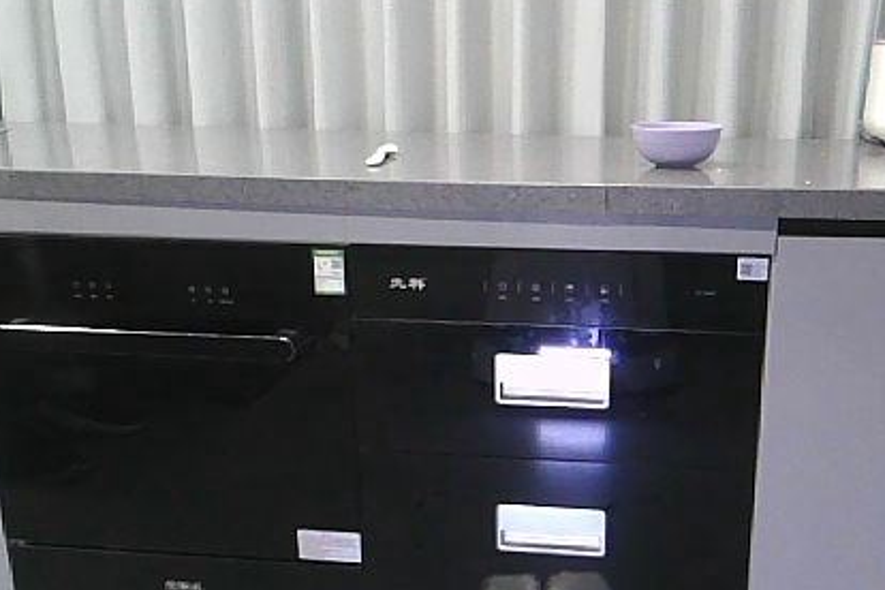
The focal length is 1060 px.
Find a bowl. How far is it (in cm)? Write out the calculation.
Position in the image: (672, 144)
Edges: (635, 145), (717, 145)
Span in the image = 717 − 635 = 82 px
Physical span ≈ 11.5 cm
Distance from the camera = focal length × physical span / span in the image = 1060 × 11.5 / 82 = 148.7 cm
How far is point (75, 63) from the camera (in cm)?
208.7
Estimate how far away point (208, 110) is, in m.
2.091
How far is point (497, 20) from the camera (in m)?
1.969
